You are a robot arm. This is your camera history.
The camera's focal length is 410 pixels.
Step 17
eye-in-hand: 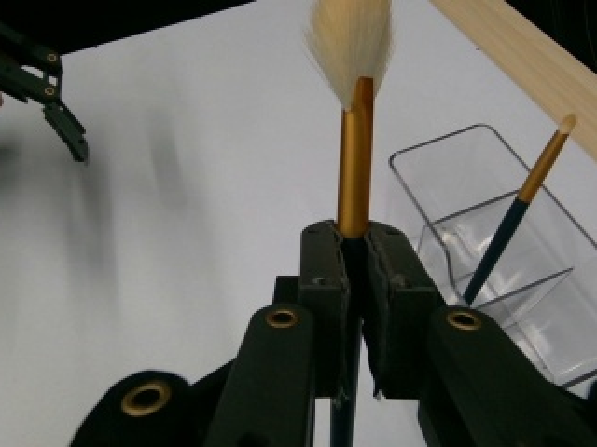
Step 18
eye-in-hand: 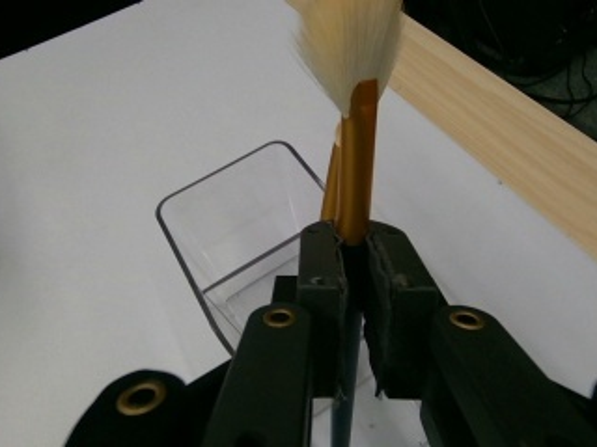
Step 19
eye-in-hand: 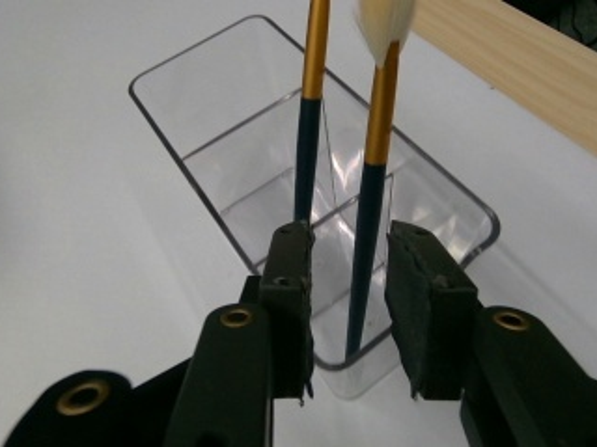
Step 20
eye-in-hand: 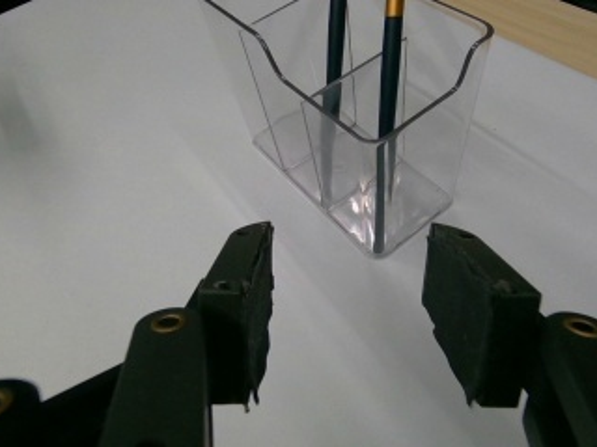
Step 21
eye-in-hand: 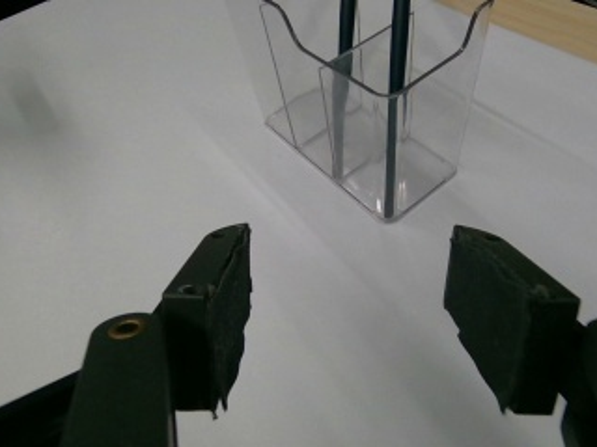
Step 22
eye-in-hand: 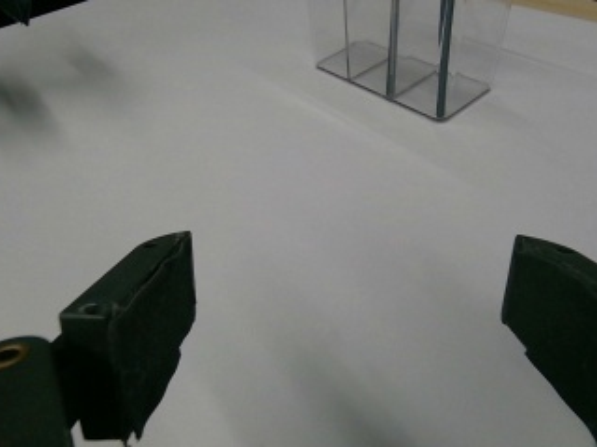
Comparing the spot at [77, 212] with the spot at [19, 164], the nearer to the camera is the spot at [77, 212].
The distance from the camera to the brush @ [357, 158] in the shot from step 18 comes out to 9.2 centimetres.
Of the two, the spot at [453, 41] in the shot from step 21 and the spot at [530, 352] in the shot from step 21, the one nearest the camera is the spot at [530, 352] in the shot from step 21.
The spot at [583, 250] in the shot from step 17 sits 18.0 centimetres from the camera.
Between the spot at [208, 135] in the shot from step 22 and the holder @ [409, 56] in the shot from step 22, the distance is 14.1 centimetres.
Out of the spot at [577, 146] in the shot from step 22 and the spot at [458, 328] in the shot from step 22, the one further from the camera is the spot at [577, 146] in the shot from step 22.
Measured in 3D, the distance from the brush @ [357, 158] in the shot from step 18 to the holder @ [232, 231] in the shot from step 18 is 11.2 centimetres.
